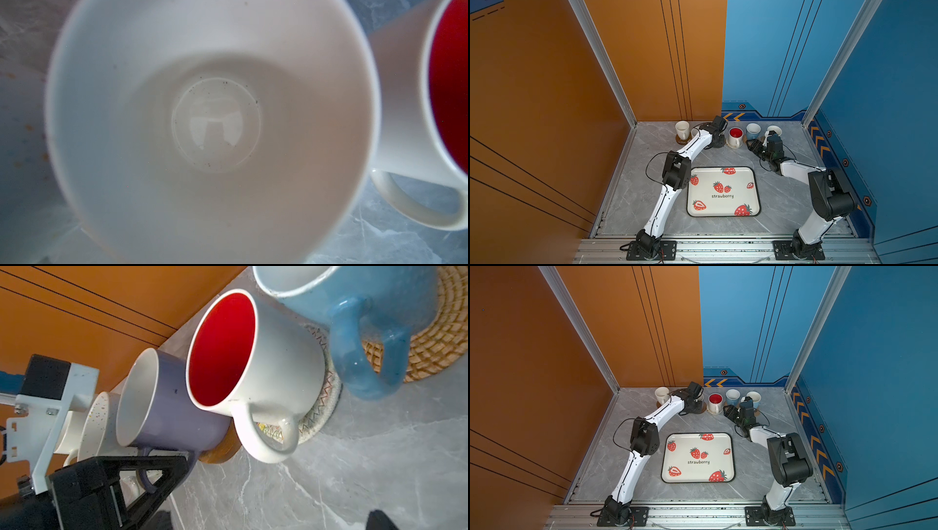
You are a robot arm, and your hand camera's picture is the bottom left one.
**Question:** how should u move the fingers to reach the rattan coaster near (x=463, y=295) (side, height, depth)
Report lengths in inches.
**Answer:** 4.8 right, 1.8 up, 4.4 forward

**Question:** By how much, and which way, is the cream woven coaster near (x=329, y=391) off to the side of the gripper (inches)?
**Answer:** 1.9 right

**Question:** Give the lateral move that would center the gripper on the lavender cup near (x=167, y=408). Report lengths in inches.
**Answer:** 3.4 left

